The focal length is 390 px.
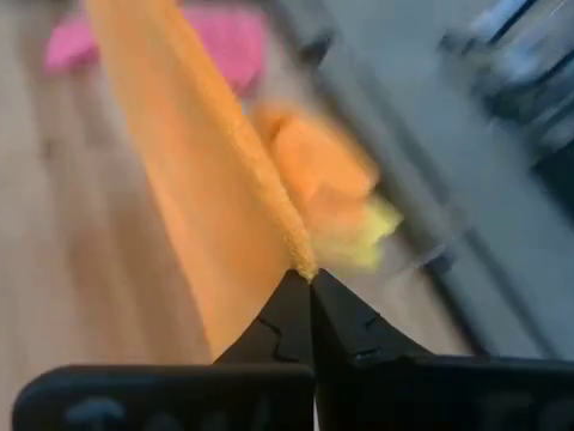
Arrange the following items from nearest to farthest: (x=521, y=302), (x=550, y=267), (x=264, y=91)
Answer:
(x=264, y=91) < (x=521, y=302) < (x=550, y=267)

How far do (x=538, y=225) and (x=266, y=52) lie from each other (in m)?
2.183

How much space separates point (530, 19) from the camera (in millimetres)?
3096

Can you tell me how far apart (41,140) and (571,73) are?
331.7 cm

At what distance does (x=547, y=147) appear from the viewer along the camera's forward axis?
2.665m

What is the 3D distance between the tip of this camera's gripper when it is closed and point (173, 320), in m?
0.284

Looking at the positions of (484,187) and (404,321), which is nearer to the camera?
(404,321)

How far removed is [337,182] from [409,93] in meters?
2.270

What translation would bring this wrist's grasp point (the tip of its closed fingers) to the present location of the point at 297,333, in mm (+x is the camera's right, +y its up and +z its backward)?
(-2, -2, 40)

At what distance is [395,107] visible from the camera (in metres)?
2.333

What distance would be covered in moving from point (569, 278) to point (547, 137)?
3.674 feet

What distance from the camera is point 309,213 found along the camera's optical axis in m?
0.395

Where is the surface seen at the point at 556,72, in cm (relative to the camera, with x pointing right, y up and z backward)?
(188.9, 100.4, -283.1)

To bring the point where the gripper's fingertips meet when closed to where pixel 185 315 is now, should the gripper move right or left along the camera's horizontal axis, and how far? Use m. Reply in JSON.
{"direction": "left", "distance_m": 0.101}

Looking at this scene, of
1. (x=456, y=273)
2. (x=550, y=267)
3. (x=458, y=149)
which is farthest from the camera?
(x=458, y=149)

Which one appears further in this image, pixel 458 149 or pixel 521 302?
pixel 458 149

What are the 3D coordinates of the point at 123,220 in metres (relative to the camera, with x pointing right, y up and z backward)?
(-0.168, -0.006, -0.389)

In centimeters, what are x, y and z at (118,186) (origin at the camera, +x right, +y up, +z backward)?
(-18.1, 3.1, -40.7)

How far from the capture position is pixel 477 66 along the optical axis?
3.072 metres

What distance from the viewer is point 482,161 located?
7.808 feet

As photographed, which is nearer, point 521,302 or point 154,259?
point 154,259

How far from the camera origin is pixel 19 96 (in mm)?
411

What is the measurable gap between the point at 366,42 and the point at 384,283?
8.194ft

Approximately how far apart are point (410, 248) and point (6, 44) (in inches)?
22.24

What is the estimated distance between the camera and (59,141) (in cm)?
40.4

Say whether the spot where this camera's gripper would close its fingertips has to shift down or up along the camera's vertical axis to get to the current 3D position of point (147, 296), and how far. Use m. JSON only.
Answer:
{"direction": "down", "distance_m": 0.058}

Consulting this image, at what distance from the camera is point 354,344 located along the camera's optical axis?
65 millimetres
